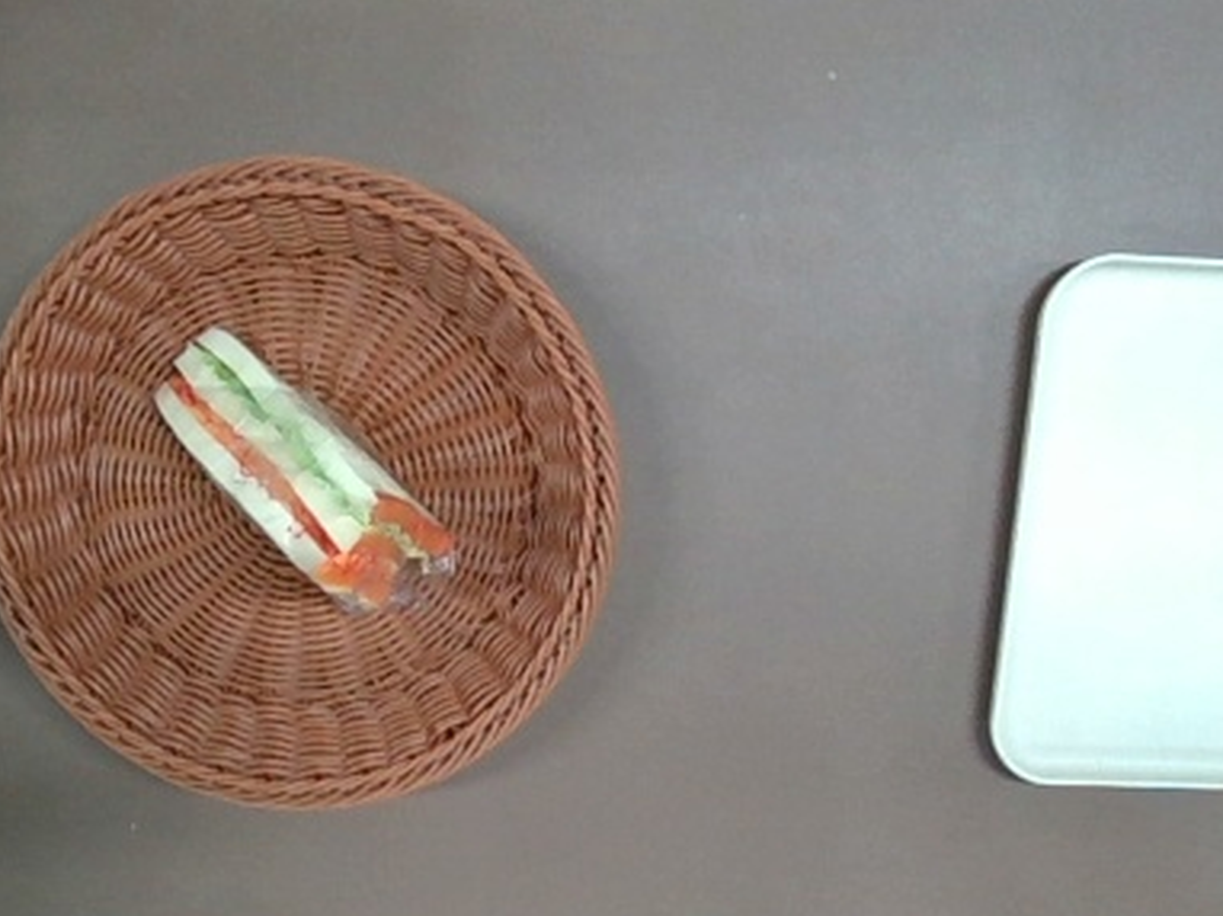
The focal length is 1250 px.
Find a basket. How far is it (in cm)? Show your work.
Location: (148, 606)
Opposite edges: (294, 158), (294, 805)
Size in the image = 805 − 158 = 647 px
Real size ≈ 29.3 cm
Distance = focal length × real size / size in the image = 1250 × 29.3 / 647 = 56.6 cm
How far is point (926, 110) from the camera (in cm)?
58.5
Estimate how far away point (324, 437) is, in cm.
51.8
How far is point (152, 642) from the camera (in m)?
0.61
